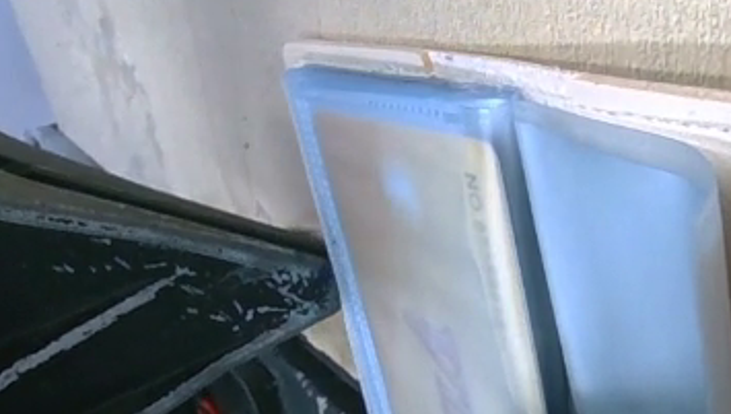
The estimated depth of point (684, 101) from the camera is 9 cm.
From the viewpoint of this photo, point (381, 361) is 18 cm away.
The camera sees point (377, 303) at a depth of 17 cm.
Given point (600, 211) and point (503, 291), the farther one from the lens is point (503, 291).
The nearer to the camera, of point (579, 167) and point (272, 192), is point (579, 167).
